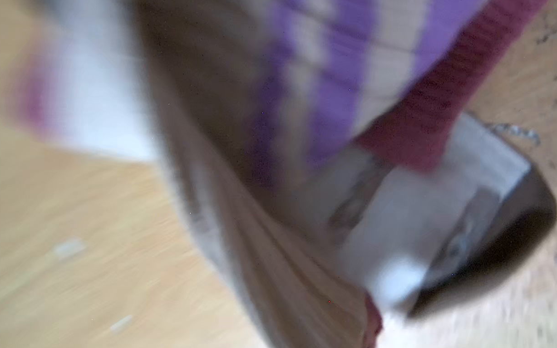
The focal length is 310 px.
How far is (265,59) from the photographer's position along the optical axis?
95 mm

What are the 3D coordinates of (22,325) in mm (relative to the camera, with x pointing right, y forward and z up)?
(-155, 221, -89)

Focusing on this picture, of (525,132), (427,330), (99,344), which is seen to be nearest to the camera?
(525,132)

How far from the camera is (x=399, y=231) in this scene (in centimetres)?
10.0

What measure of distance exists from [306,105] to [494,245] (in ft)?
0.238

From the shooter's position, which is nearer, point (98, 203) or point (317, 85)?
point (317, 85)

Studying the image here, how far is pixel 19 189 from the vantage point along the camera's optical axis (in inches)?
7.43

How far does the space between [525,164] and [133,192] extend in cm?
16.0

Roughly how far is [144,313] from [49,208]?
0.070 meters

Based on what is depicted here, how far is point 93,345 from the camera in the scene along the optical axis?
0.199 meters

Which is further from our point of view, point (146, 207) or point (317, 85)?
point (146, 207)

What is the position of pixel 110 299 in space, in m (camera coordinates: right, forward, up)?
(-0.088, 0.183, -0.064)

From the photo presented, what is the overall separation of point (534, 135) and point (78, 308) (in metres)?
0.236

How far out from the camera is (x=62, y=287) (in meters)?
0.196

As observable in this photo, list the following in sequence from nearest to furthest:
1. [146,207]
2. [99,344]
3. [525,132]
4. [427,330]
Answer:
1. [525,132]
2. [427,330]
3. [146,207]
4. [99,344]

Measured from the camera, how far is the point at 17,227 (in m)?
0.198

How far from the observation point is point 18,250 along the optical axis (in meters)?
0.203

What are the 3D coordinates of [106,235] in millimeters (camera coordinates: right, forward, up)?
(-83, 172, -29)

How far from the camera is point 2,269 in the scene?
214 millimetres

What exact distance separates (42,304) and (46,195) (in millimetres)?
70

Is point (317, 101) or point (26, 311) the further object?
point (26, 311)

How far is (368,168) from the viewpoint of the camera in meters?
0.102

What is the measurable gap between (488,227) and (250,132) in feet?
0.266
